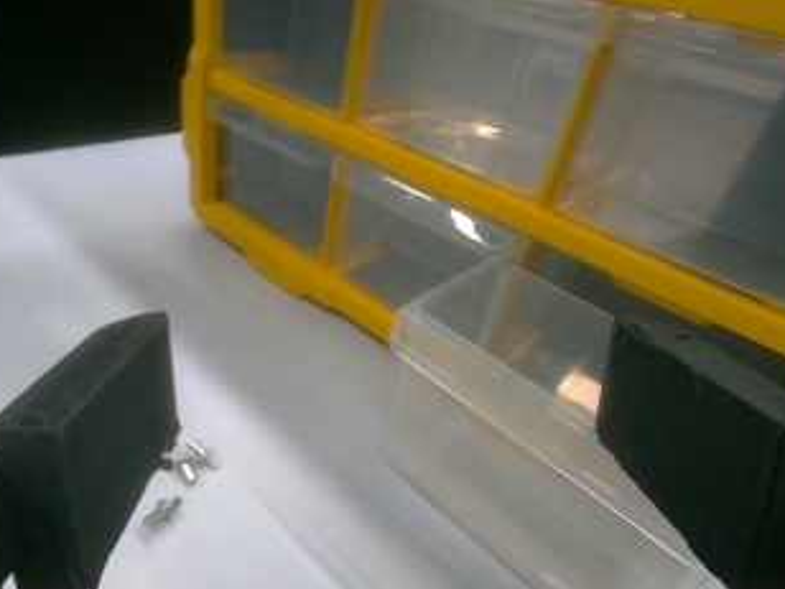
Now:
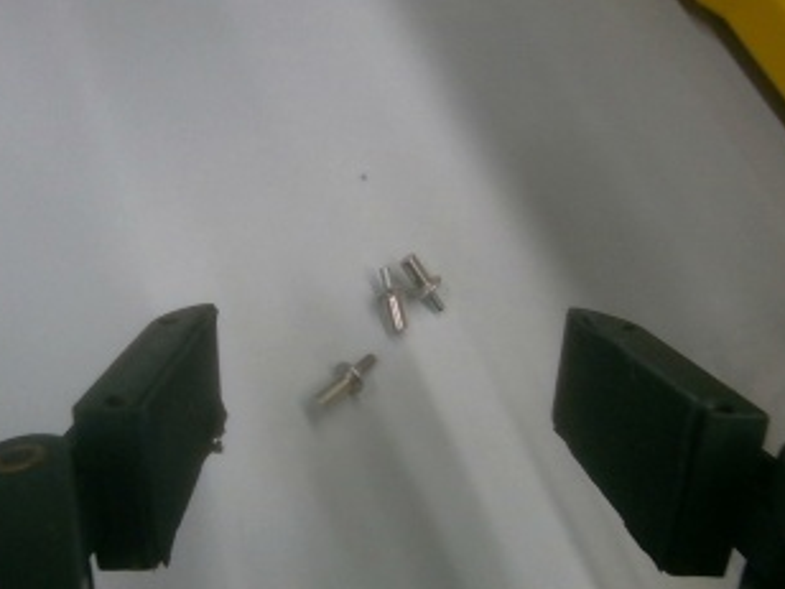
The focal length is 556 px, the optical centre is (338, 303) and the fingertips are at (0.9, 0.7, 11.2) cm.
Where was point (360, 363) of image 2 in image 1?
[172, 500]
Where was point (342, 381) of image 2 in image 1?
[161, 509]
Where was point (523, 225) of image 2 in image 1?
[257, 416]
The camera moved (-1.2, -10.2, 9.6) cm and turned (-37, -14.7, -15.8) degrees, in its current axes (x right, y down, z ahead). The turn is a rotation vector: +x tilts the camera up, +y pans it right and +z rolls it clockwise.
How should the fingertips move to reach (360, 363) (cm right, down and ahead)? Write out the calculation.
In image 1: (172, 500)
Lens distortion: small
Corrected for the turn = (172, 500) rotated by (37, 14.7, 15.8) degrees = (327, 98)
Shift in y = 98 - 363 = -265 px
Pixels from centre = 98 - 303 = -205 px
Depth = (focal length · move down - pixels from centre · move ahead) / shift = (556 · (-10.2) - (-205) · 9.6) / (-265) = (-5671.2 - (-1968)) / (-265) = -3703.2 / (-265) = 14.0 cm
Right of the camera = (x - centre x) · depth / focal length = (360 - 338) · 14.0 / 556 = 0.6 cm
Down from the camera = (y - centre y) · depth / focal length = (363 - 303) · 14.0 / 556 = 1.5 cm
From the fingertips = (right, down, depth) - fingertips = (0.6, 1.5, 14.0) - (0.9, 0.7, 11.2) = (-0.3, 0.8, 2.8) cm
Between the fingers? no
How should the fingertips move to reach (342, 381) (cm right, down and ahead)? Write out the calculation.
In image 1: (161, 509)
Lens distortion: small
Corrected for the turn = (161, 509) rotated by (37, 14.7, 15.8) degrees = (316, 104)
Shift in y = 104 - 381 = -277 px
Pixels from centre = 104 - 303 = -199 px
Depth = (focal length · move down - pixels from centre · move ahead) / shift = (556 · (-10.2) - (-199) · 9.6) / (-277) = (-5671.2 - (-1910.4)) / (-277) = -3760.8 / (-277) = 13.6 cm
Right of the camera = (x - centre x) · depth / focal length = (342 - 338) · 13.6 / 556 = 0.1 cm
Down from the camera = (y - centre y) · depth / focal length = (381 - 303) · 13.6 / 556 = 1.9 cm
From the fingertips = (right, down, depth) - fingertips = (0.1, 1.9, 13.6) - (0.9, 0.7, 11.2) = (-0.8, 1.2, 2.4) cm
Between the fingers? no
